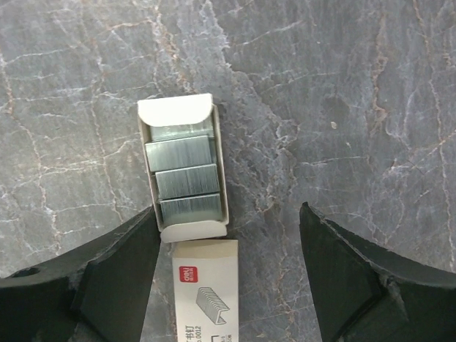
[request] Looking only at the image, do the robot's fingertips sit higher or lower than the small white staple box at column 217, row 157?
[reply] lower
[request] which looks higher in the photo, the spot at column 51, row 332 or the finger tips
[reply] the finger tips
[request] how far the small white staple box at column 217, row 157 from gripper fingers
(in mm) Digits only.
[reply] 30
